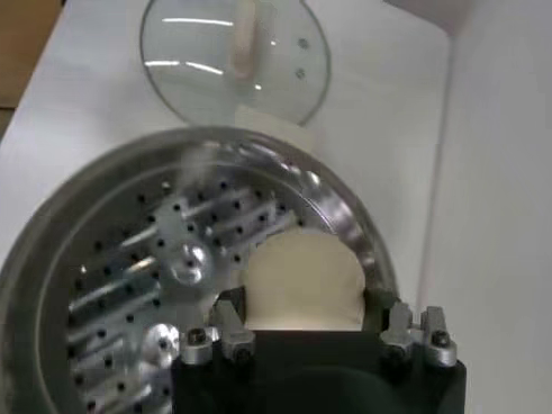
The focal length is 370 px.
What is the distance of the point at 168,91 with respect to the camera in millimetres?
512

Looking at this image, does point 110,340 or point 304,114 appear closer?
point 110,340

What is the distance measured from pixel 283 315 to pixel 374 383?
8.3cm

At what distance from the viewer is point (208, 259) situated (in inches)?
13.43

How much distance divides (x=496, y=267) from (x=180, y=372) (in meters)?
0.407

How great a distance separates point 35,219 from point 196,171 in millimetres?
133

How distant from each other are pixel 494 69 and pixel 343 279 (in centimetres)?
47.8

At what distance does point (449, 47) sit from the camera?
2.097 feet

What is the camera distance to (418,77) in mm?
612

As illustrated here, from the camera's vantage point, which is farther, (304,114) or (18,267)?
(304,114)

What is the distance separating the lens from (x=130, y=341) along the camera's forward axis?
12.42 inches

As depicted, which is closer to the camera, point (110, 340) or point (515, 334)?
point (110, 340)

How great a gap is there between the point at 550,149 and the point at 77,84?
1.907 ft

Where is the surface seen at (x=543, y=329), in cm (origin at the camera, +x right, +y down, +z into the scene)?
(26.0, 11.8, 34.5)

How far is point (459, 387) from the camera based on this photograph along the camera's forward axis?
0.135 meters

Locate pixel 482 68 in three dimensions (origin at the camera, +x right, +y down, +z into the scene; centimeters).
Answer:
(31.6, -21.2, 54.9)

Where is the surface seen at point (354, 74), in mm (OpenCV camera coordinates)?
(126, -210, 583)

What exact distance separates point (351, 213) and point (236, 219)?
0.362 ft

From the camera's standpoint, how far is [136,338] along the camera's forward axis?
1.039 ft

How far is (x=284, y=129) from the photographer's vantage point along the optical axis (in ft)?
1.084

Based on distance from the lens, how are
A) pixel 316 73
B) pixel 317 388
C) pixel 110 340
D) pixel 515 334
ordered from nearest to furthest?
pixel 317 388 → pixel 110 340 → pixel 515 334 → pixel 316 73

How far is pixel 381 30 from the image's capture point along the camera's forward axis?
611 millimetres

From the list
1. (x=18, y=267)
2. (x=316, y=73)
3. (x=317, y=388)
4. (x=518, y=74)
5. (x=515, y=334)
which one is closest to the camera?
(x=317, y=388)
